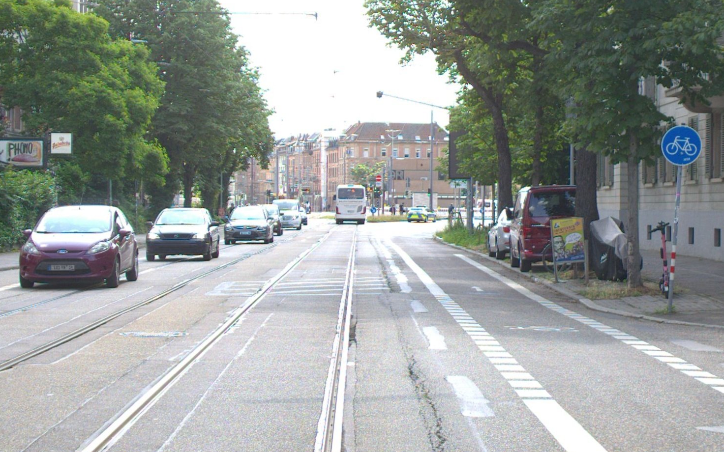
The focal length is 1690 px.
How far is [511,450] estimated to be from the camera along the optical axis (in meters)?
10.3

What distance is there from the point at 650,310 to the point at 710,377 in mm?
11076

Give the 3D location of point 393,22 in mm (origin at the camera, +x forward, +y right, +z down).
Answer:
(52237, 963, -6269)

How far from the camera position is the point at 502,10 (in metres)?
34.0

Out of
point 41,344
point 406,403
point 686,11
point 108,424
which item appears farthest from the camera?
point 686,11

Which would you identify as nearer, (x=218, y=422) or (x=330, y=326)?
(x=218, y=422)

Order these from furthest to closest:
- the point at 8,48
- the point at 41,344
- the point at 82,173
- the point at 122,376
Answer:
1. the point at 8,48
2. the point at 82,173
3. the point at 41,344
4. the point at 122,376

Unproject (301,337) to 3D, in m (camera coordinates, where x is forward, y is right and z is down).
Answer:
(19.02, -0.68, 1.25)

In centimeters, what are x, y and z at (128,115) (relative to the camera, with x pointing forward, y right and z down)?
(6738, -933, -438)

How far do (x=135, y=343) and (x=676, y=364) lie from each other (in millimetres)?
5726

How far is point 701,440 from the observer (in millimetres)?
11013

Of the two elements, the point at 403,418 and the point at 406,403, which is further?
the point at 406,403

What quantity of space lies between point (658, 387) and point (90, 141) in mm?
50026

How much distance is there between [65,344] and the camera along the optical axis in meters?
18.0

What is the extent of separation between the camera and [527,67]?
44.3 meters

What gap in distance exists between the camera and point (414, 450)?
10.4 meters

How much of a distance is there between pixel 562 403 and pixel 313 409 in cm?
200

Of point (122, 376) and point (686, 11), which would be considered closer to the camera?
point (122, 376)

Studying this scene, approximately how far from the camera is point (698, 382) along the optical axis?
14711mm

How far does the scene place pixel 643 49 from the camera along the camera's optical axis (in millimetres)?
27997

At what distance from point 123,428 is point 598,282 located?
22669 mm

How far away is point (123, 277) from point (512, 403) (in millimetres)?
17585

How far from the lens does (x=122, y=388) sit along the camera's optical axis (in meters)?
13.7
